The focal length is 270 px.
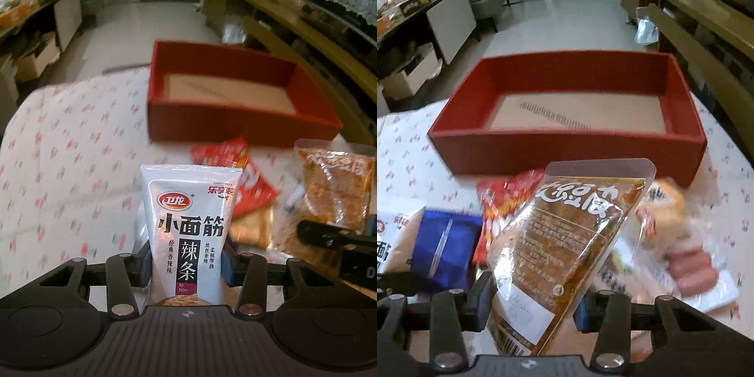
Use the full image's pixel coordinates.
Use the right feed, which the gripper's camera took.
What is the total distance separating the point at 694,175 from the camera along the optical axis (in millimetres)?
267

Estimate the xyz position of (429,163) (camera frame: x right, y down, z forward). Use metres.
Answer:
(-0.185, -0.038, 0.345)

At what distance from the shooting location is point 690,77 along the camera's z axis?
716mm

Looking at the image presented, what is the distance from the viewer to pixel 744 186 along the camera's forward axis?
0.279 metres

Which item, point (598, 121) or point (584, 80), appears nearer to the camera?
point (598, 121)

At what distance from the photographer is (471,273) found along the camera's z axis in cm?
22.6

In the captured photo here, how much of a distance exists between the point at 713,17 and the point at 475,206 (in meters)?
0.479

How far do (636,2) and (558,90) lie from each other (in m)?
1.030

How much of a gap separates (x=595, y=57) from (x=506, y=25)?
164.6 centimetres

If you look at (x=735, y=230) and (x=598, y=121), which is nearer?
(x=735, y=230)

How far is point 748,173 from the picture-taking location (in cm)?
29.0

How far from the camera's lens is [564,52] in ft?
1.209

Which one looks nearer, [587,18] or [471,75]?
[471,75]

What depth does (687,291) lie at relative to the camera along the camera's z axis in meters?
0.204

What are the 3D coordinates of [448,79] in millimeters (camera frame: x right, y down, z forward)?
(-532, -533, 1151)

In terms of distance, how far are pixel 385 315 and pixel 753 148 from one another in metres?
0.417

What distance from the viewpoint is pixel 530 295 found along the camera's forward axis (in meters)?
0.113
